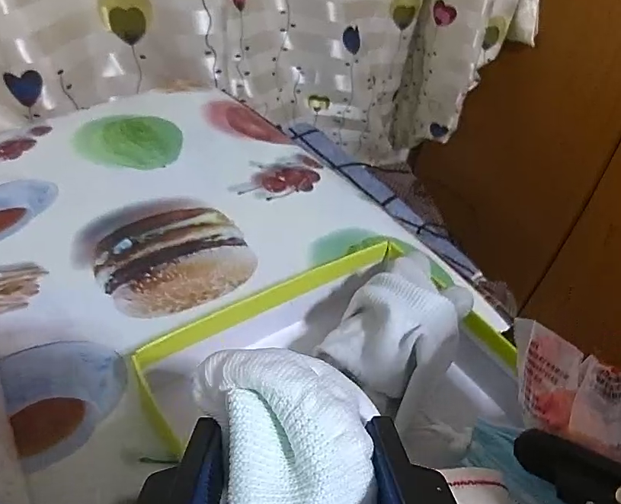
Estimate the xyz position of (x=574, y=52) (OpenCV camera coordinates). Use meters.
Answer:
(0.477, -0.378, 0.706)

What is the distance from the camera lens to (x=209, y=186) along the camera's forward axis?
0.32 metres

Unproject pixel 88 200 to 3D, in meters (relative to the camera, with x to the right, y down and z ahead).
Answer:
(-0.150, -0.038, 0.293)

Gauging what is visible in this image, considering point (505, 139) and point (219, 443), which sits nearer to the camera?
point (219, 443)

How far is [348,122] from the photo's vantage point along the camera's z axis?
803 mm

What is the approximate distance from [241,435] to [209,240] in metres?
0.20

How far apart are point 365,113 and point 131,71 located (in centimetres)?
43.9

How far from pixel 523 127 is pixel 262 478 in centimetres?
91.8

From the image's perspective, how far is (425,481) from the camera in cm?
8.5

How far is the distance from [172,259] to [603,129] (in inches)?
31.24

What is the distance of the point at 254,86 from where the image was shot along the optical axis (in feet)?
2.13

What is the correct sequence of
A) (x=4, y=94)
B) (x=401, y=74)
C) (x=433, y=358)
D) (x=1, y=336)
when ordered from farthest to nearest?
1. (x=401, y=74)
2. (x=4, y=94)
3. (x=1, y=336)
4. (x=433, y=358)

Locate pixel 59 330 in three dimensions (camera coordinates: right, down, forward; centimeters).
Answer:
(-12.8, 3.7, 21.3)

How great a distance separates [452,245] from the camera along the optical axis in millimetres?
675

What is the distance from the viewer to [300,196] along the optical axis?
33.1 cm

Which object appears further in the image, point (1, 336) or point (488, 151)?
point (488, 151)

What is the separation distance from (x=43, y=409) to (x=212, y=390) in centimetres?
12.2

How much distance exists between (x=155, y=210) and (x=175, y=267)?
55 millimetres

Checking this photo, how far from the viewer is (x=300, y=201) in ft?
1.07

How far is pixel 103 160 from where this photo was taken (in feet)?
1.08

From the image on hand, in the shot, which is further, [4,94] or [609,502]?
[4,94]

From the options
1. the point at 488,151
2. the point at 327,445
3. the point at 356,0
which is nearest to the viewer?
the point at 327,445

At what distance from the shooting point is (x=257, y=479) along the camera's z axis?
0.09 meters
